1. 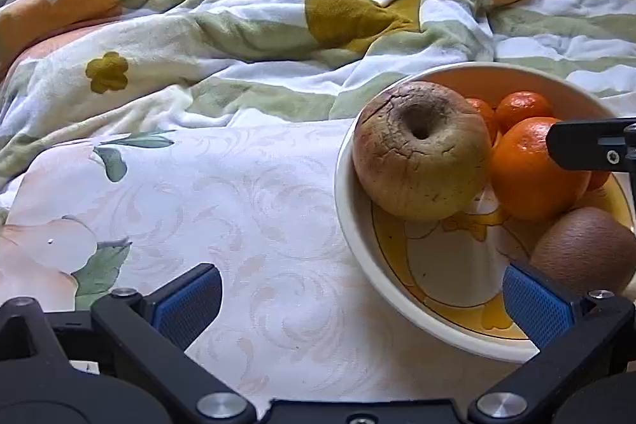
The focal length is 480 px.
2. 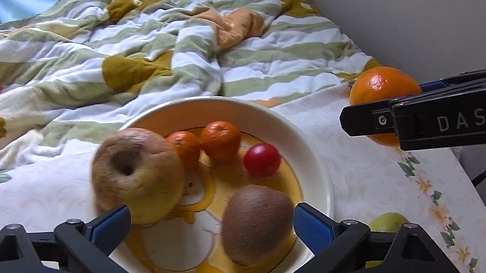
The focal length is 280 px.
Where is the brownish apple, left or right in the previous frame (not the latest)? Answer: right
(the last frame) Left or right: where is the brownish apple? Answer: left
